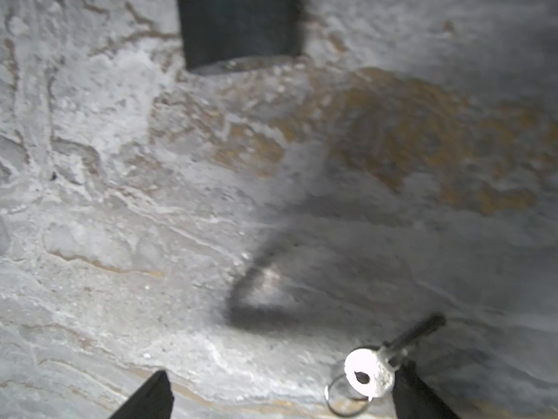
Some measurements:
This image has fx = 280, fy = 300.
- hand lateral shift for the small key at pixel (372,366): 32 millimetres to the right
